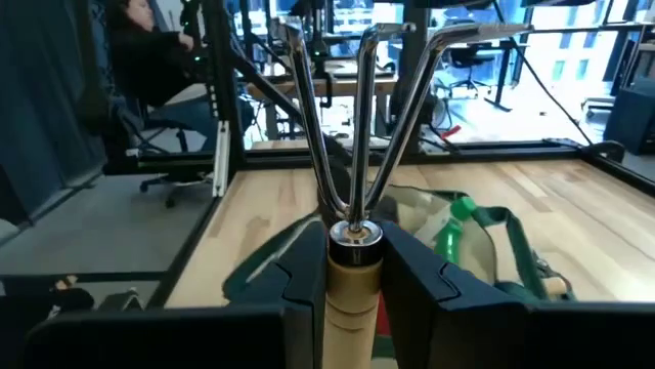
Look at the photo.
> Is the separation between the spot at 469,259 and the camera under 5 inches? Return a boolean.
False
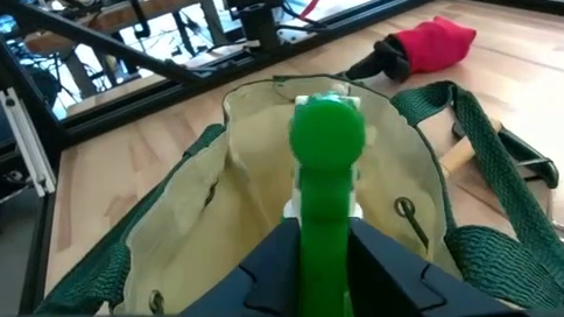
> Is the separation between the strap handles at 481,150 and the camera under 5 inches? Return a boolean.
False
